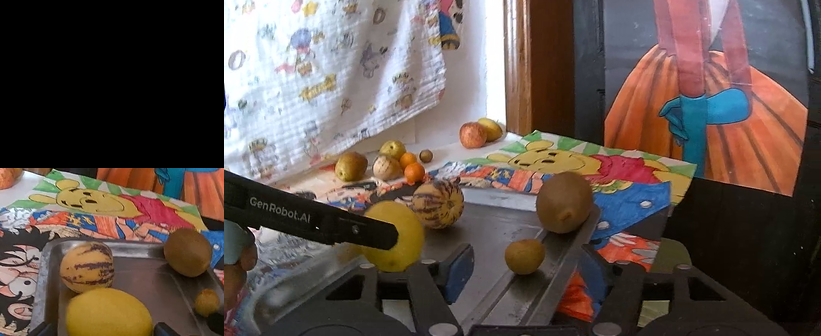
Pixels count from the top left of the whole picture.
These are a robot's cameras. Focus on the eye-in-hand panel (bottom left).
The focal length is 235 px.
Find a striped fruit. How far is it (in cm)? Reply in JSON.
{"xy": [87, 267], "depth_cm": 19.9}
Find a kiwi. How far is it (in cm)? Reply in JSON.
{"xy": [188, 252], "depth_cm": 25.3}
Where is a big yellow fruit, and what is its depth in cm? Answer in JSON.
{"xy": [109, 327], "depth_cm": 12.5}
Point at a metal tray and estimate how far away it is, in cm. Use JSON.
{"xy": [164, 284], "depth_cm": 26.0}
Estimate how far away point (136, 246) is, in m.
0.304
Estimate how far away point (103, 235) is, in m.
0.325
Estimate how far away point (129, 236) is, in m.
0.330
